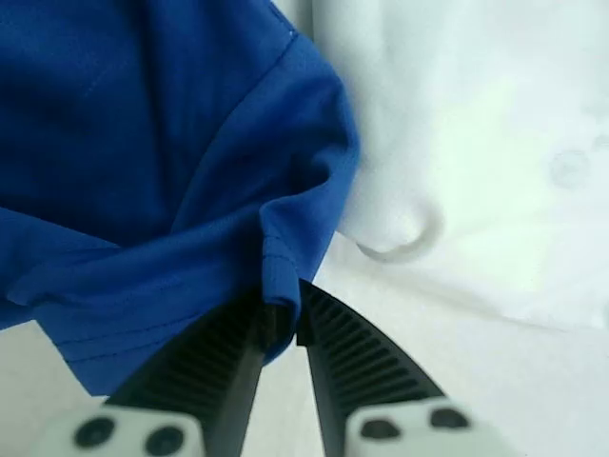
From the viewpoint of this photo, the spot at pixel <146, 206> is 14.1cm away.
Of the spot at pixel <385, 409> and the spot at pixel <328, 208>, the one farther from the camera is the spot at pixel <328, 208>.
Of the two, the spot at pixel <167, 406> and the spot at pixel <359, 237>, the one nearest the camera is the spot at pixel <167, 406>.
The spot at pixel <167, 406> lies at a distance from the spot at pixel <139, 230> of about 7.5cm.
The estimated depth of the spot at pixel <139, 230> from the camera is 14.3cm.
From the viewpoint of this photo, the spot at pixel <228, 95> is 12.6cm away.
